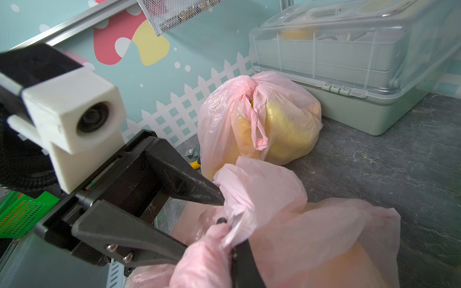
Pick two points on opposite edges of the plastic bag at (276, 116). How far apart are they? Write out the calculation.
Physical size ≈ 28.8 cm
Edge pixels: (197, 133), (320, 108)
Size in the image = √((320 − 197)² + (133 − 108)²) = 126 px
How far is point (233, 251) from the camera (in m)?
0.072
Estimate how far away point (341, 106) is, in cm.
36.5
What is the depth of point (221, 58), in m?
0.624
